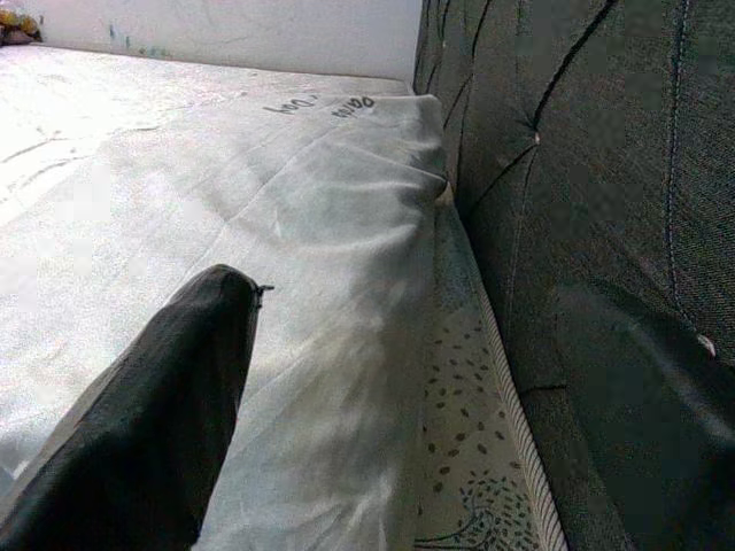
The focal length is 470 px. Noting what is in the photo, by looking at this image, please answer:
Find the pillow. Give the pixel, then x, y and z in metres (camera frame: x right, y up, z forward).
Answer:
[334, 229], at (-0.022, 0.026, 0.283)

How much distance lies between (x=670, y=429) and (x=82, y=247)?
0.270 meters

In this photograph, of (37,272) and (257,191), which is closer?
(37,272)

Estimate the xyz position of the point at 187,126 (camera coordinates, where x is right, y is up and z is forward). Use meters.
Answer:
(-0.144, 0.115, 0.369)

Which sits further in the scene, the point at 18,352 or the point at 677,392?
the point at 18,352

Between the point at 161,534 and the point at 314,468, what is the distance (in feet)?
0.370

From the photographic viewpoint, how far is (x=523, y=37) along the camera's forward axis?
44.1 centimetres

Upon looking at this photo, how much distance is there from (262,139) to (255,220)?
0.124 meters

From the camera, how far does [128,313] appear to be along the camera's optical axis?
0.209 meters

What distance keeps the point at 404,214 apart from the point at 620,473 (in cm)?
27.8

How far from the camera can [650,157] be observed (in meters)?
0.239

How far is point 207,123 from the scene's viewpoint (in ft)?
1.245

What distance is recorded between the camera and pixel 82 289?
22.3cm

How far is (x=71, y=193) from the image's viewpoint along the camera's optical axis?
0.276 metres

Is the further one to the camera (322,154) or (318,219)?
(322,154)

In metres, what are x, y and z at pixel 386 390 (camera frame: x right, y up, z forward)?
(0.007, -0.053, 0.210)

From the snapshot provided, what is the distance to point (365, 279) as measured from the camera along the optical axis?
247 millimetres

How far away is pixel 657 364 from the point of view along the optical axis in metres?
0.068
